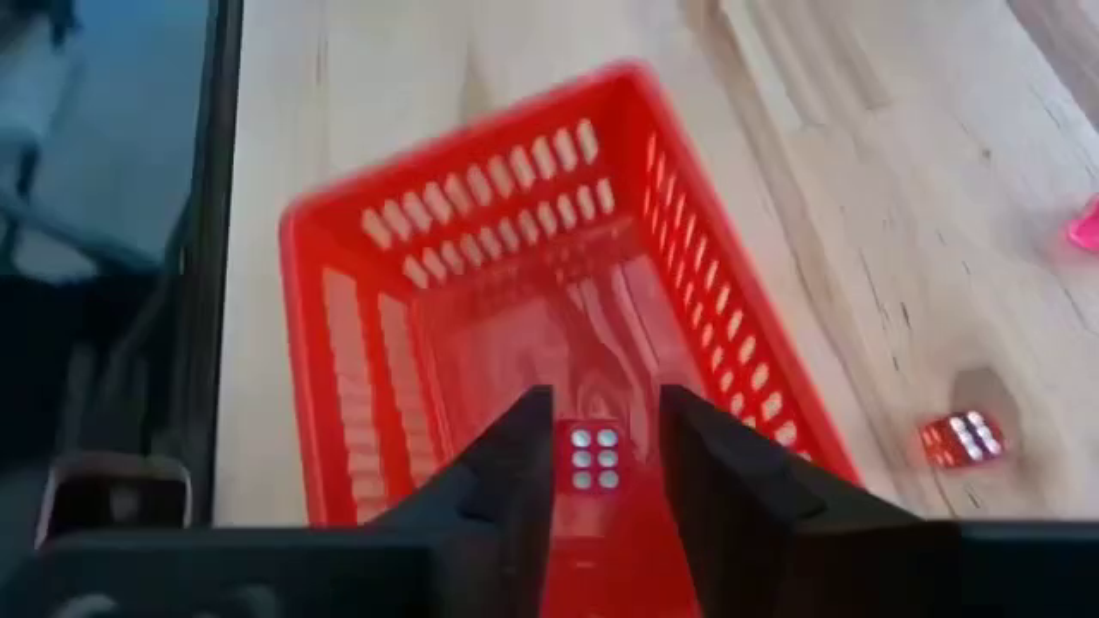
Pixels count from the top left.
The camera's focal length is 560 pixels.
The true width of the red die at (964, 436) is 12 millimetres.
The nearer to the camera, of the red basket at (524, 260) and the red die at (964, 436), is the red die.
